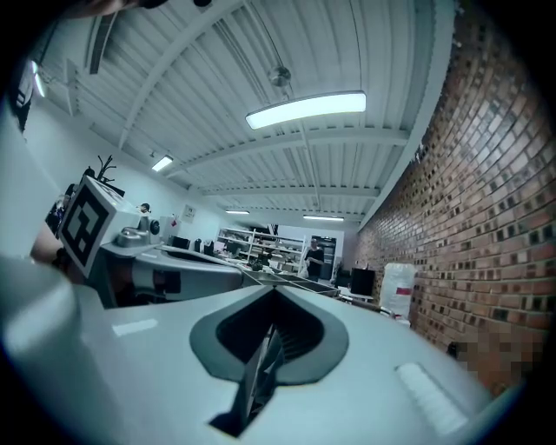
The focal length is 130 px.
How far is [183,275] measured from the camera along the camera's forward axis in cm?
9.6

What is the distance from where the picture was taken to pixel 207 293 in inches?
4.04

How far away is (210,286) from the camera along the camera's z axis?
0.105 m
